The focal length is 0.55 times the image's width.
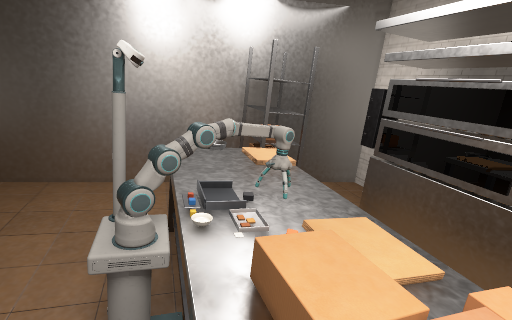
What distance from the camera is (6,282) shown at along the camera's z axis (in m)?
2.056

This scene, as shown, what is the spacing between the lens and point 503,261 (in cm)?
226.7

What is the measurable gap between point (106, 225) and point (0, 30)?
352.8cm

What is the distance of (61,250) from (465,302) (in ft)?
9.308

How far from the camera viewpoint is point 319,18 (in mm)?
4411

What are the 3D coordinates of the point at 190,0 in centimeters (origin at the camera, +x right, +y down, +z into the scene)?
(-86.6, -210.8, 379.7)

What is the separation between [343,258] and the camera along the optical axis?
2.989 feet

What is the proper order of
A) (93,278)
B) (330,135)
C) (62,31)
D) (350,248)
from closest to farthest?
(350,248), (93,278), (62,31), (330,135)

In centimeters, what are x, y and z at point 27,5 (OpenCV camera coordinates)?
(-262.0, -177.1, 329.4)

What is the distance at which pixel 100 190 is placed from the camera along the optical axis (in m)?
3.783

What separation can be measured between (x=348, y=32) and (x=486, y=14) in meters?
2.411

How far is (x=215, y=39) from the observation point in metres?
4.025

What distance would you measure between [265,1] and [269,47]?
615mm

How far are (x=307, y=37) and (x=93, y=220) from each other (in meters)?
3.827

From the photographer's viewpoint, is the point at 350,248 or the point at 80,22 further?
the point at 80,22

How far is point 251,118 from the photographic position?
4.505m

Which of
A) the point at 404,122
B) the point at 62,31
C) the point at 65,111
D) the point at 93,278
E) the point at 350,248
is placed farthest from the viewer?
the point at 65,111

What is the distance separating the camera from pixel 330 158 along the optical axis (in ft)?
16.981

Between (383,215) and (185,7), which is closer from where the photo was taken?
(383,215)

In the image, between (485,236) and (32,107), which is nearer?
(485,236)

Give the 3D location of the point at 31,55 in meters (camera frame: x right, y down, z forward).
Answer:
(-2.680, -1.247, 3.430)

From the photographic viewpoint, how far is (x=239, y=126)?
4.274 feet

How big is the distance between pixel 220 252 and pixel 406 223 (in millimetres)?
2702
